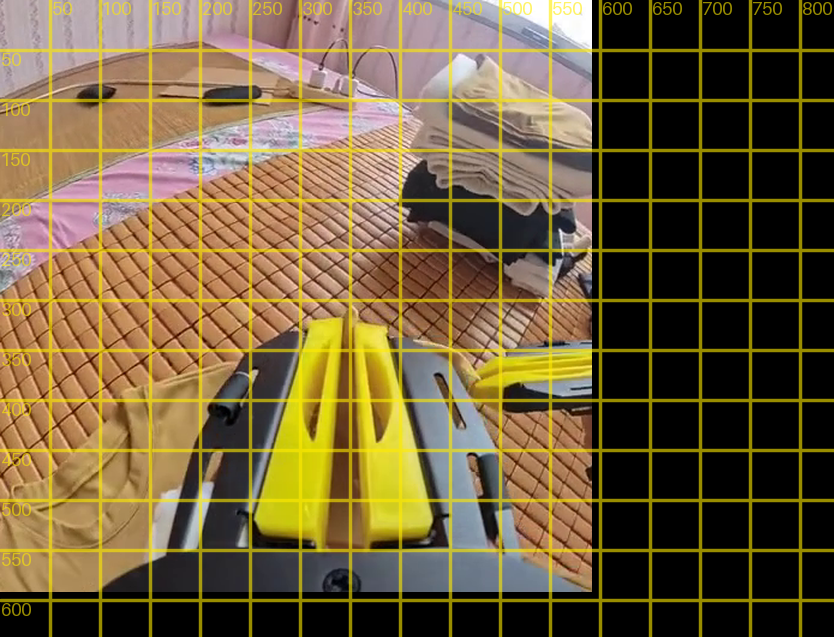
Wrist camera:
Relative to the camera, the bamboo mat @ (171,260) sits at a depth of 18 in.
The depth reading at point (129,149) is 25 in.
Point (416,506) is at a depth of 2 in.
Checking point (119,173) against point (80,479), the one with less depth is point (80,479).
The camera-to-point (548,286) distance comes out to 18 in.
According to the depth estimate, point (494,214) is 18 in from the camera.
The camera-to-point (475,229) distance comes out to 19 in.
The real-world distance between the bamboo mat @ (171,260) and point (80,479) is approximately 12 in.
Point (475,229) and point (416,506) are 21 in apart.
